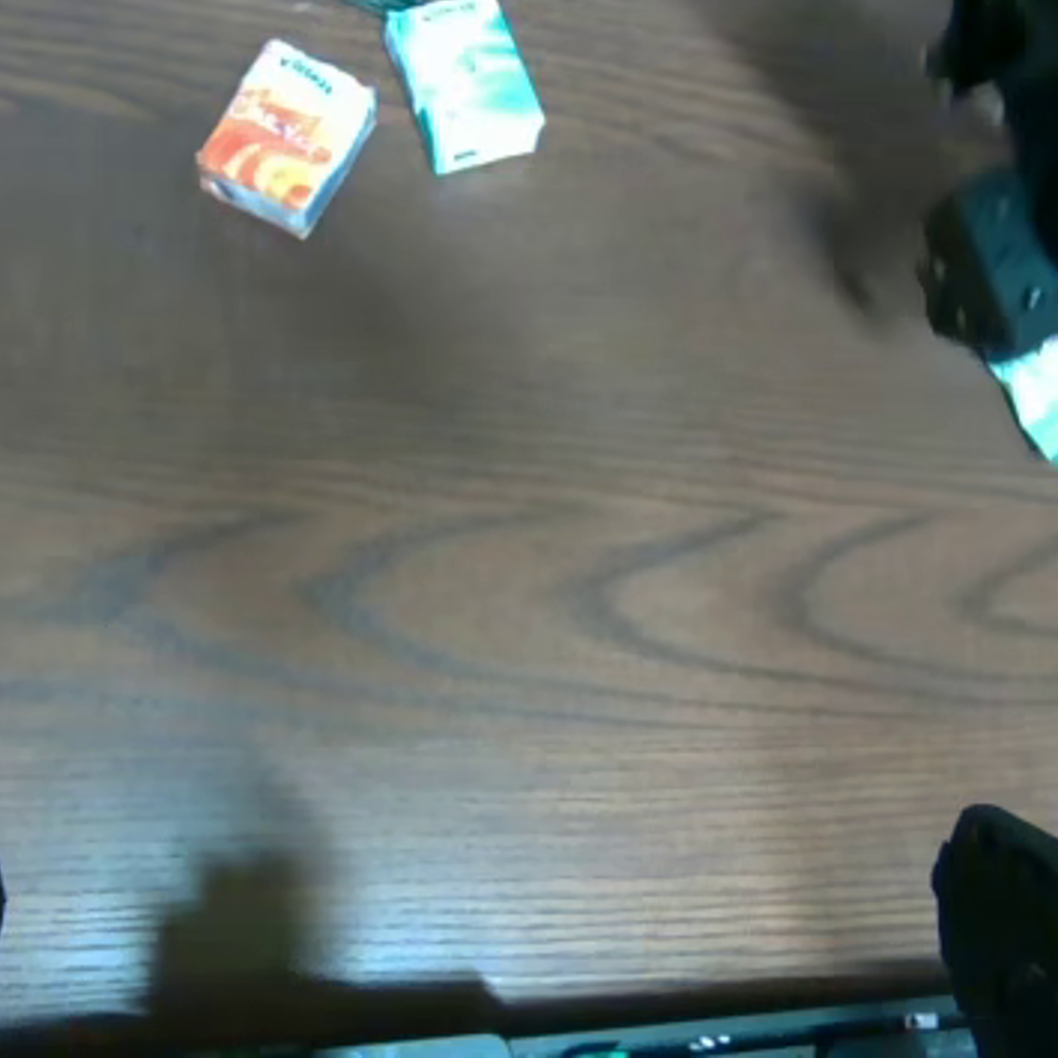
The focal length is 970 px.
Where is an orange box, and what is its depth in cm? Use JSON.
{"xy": [303, 115], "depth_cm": 42.1}
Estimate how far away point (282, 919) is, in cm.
37.9
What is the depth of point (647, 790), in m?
0.416
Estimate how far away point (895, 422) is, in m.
0.475
